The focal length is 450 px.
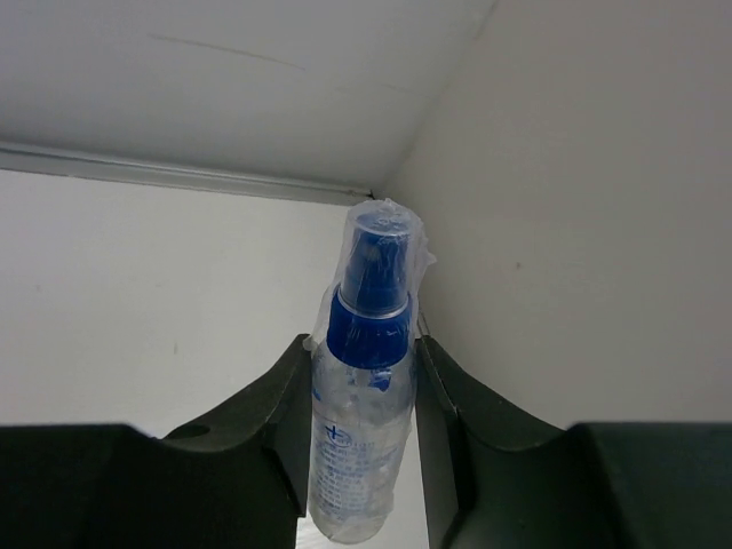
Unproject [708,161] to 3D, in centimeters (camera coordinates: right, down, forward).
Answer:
(26.5, -9.4, 35.2)

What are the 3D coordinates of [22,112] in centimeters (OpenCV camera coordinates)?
(-38.6, -18.4, 48.8)

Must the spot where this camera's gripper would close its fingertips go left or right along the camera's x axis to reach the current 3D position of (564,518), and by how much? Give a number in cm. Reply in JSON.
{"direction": "right", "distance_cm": 2.1}

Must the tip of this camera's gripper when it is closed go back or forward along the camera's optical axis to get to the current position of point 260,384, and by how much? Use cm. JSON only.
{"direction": "back", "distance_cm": 4.7}

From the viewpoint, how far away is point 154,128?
54.9 centimetres

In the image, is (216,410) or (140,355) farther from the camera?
(140,355)

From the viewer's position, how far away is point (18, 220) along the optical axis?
0.442 m

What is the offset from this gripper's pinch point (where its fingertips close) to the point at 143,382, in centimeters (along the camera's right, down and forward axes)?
(-20.8, 7.2, 25.9)

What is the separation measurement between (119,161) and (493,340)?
1.670 feet

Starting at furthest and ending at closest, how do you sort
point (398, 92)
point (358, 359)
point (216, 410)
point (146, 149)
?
point (398, 92) → point (146, 149) → point (358, 359) → point (216, 410)

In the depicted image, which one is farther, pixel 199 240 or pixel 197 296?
pixel 199 240

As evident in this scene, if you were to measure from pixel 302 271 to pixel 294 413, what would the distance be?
47.4cm

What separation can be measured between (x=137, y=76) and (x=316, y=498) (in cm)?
51.7

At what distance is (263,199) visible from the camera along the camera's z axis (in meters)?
0.605

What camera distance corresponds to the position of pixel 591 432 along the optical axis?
0.125ft

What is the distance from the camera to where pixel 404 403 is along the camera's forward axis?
0.135m

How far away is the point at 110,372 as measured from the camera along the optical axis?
401mm

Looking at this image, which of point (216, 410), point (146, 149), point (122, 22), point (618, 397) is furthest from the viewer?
point (146, 149)

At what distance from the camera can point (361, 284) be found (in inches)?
4.48

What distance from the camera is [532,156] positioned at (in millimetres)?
498

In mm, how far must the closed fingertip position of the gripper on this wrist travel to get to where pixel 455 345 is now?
469

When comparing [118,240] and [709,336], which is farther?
[118,240]

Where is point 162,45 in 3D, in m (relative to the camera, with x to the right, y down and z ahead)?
(-0.226, -0.251, 0.476)

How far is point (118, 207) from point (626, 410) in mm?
560

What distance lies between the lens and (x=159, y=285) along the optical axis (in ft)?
1.540

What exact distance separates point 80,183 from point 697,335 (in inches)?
24.48

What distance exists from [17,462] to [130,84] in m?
0.577
